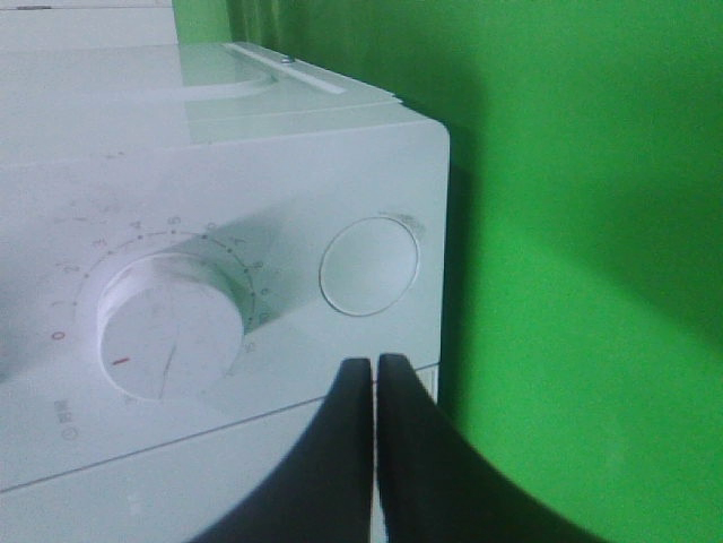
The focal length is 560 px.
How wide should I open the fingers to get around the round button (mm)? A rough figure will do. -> 35 mm
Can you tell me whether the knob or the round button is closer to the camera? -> The knob
